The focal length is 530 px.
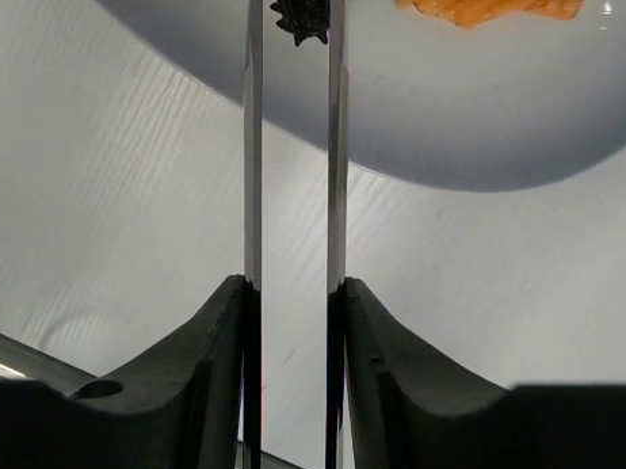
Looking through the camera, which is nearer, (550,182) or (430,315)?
(550,182)

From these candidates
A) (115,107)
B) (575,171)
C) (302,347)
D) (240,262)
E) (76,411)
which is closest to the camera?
(76,411)

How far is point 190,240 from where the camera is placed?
285 mm

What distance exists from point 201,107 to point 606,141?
0.603 ft

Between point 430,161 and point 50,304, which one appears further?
point 50,304

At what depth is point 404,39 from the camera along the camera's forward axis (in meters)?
0.231

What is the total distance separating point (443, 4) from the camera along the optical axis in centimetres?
21.7

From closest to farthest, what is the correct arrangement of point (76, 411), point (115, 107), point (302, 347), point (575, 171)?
point (76, 411), point (575, 171), point (115, 107), point (302, 347)

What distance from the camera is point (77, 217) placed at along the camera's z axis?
280 millimetres

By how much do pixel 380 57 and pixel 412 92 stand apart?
22mm

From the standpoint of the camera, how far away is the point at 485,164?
0.238m

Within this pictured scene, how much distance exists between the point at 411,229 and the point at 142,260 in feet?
0.483

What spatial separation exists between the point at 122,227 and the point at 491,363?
22.7 cm

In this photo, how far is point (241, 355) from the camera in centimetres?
8.9

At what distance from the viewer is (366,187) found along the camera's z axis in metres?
0.270

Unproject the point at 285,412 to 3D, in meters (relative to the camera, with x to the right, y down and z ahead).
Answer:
(-0.018, 0.113, 0.338)

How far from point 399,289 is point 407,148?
0.299 feet

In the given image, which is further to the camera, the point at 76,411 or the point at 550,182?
the point at 550,182

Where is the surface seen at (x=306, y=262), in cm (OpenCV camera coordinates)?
(-0.3, 1.5, 29.0)

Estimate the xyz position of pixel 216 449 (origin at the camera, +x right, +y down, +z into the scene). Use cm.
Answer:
(-1.1, 2.5, 6.1)

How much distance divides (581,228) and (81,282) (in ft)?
0.903

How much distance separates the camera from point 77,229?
283 mm

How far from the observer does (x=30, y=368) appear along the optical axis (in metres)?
0.324
